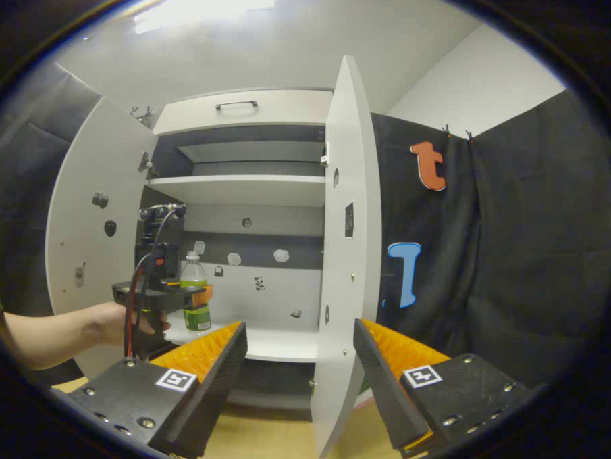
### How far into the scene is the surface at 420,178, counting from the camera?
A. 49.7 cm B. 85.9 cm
B

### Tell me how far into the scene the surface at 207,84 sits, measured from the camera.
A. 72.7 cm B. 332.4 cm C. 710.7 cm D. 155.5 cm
D

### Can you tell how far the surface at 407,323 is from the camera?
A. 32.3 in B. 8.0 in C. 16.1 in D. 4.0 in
A

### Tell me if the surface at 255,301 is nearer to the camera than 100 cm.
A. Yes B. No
A

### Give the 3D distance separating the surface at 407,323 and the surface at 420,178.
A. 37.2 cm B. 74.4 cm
B

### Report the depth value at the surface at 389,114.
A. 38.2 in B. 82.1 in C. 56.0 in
B

